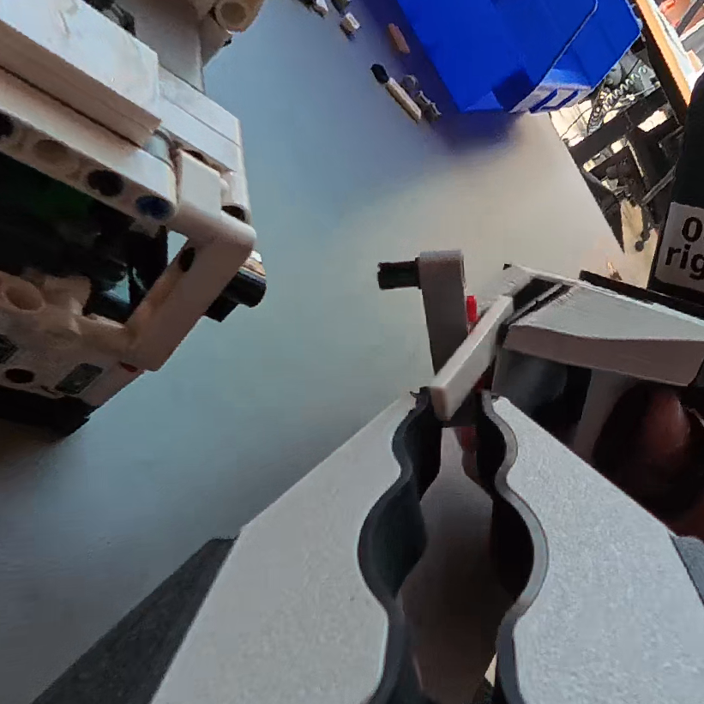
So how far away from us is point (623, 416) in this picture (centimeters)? 18.5 centimeters
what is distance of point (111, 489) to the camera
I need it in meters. 0.165 meters
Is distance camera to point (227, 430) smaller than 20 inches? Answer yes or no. Yes
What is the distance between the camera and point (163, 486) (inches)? 6.9 inches
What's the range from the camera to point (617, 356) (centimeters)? 15.2 centimeters
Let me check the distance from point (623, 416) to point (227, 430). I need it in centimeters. 11.1 centimeters
